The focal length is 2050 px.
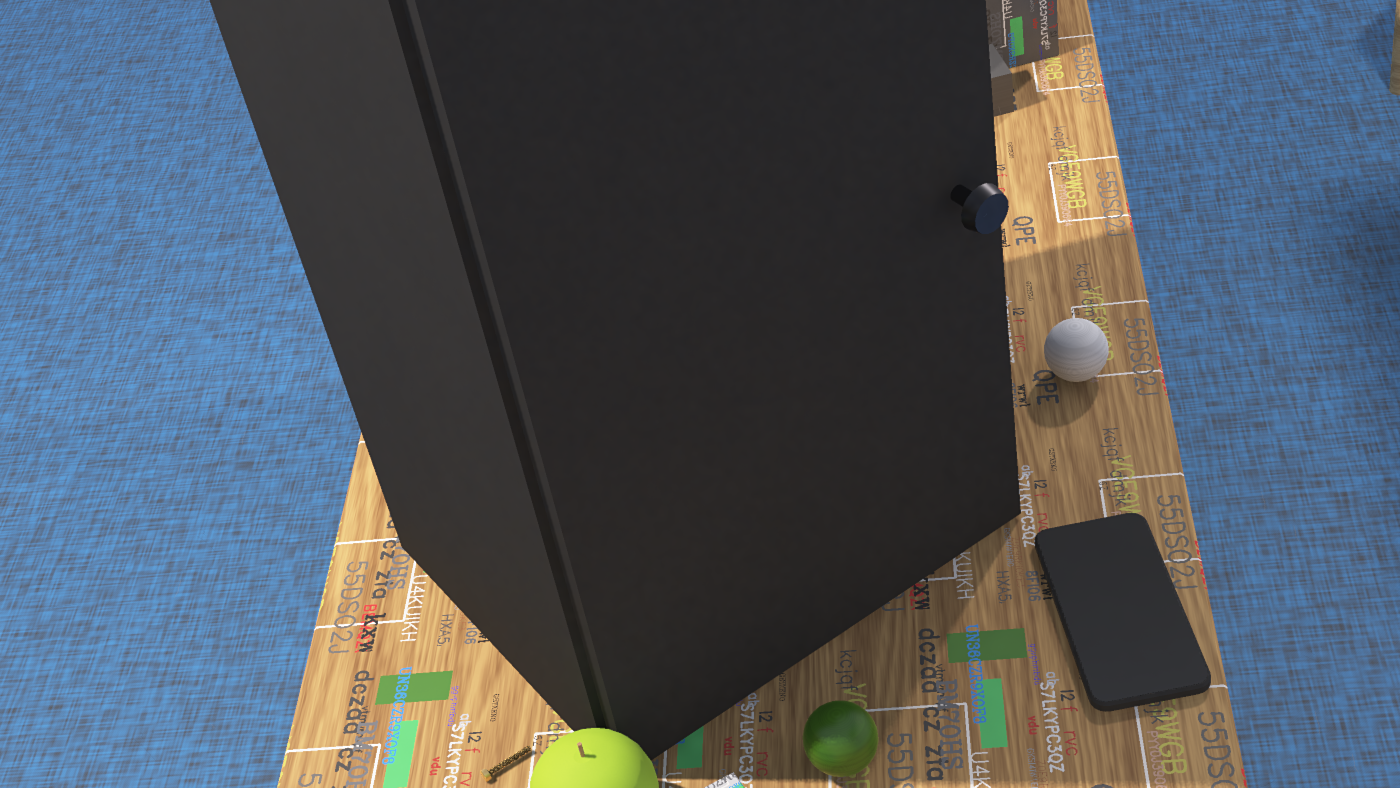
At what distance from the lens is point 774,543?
1.163 metres

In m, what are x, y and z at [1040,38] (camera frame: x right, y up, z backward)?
(0.278, 0.290, -1.670)

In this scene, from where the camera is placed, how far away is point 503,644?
1.260 meters

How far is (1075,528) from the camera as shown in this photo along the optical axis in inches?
50.08

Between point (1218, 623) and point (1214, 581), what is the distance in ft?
0.202

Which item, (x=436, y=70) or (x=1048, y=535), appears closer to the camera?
(x=436, y=70)

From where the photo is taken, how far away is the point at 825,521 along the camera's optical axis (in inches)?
46.52

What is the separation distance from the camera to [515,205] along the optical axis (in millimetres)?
935

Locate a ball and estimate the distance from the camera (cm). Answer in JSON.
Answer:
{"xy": [1076, 349], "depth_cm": 135.6}

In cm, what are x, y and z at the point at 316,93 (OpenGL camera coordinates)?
(-19.0, 14.9, -101.3)

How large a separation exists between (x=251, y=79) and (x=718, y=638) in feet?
1.330

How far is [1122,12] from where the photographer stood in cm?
313.9

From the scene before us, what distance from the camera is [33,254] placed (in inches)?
121.79

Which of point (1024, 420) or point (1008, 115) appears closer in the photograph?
point (1024, 420)

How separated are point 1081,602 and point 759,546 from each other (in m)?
0.210

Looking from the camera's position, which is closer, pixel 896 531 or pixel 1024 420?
pixel 896 531

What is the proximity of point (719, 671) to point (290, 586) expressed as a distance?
1.375m

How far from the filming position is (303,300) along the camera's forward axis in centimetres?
290.0

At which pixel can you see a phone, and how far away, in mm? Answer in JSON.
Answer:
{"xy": [1121, 613], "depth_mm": 1215}
